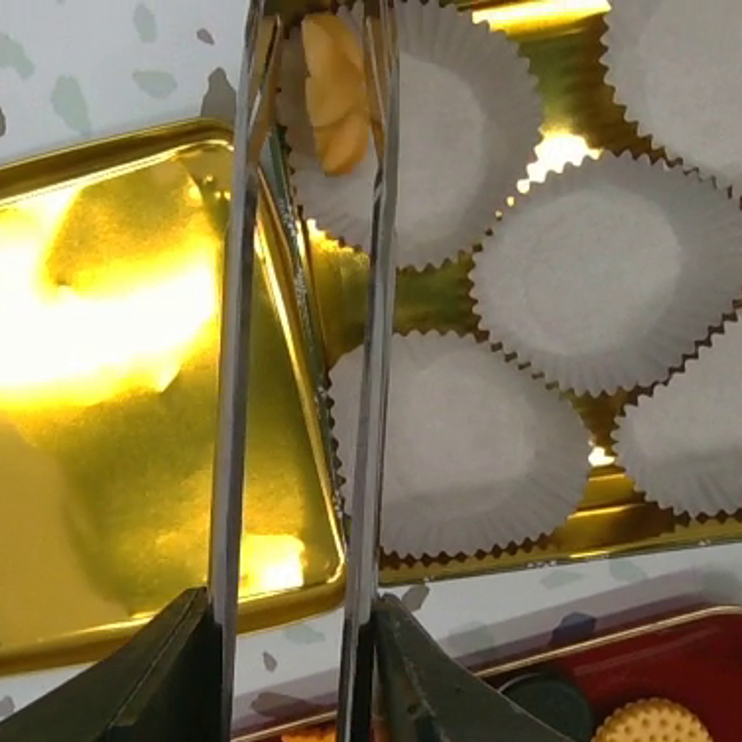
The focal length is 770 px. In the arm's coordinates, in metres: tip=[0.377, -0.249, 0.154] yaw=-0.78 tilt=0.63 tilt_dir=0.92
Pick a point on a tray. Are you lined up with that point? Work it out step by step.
Tray: pixel (729, 664)
Spot straight below the gripper: (336, 478)
Offset right in the image ≈ 0.147 m
Offset up in the image ≈ -0.074 m
Image right, in the arm's axes = (cos(yaw), sin(yaw)) = (cos(-0.78), sin(-0.78)) = (0.711, -0.703)
Image up, in the arm's axes = (-sin(yaw), cos(yaw)) = (0.703, 0.711)
Move = offset right × image right + offset up × image up = 0.147 × (0.711, -0.703) + (-0.074) × (0.703, 0.711) = (0.052, -0.156) m
Goal = tip + move = (0.377, -0.249) + (0.052, -0.156) = (0.429, -0.405) m
Length of the move = √(0.052² + (-0.156)²) = 0.164 m
Lined up (within 0.02 m)? 0.164 ≥ 0.02, so no
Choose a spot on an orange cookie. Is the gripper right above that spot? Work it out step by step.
Orange cookie: pixel (650, 729)
Spot straight below the gripper: (336, 478)
Offset right in the image ≈ 0.116 m
Offset up in the image ≈ -0.093 m
Image right, in the arm's axes = (cos(yaw), sin(yaw)) = (cos(-0.78), sin(-0.78)) = (0.711, -0.703)
Image up, in the arm's axes = (-sin(yaw), cos(yaw)) = (0.703, 0.711)
Move = offset right × image right + offset up × image up = 0.116 × (0.711, -0.703) + (-0.093) × (0.703, 0.711) = (0.017, -0.148) m
Goal = tip + move = (0.377, -0.249) + (0.017, -0.148) = (0.394, -0.397) m
Length of the move = √(0.017² + (-0.148)²) = 0.149 m
Lined up (within 0.02 m)? 0.149 ≥ 0.02, so no
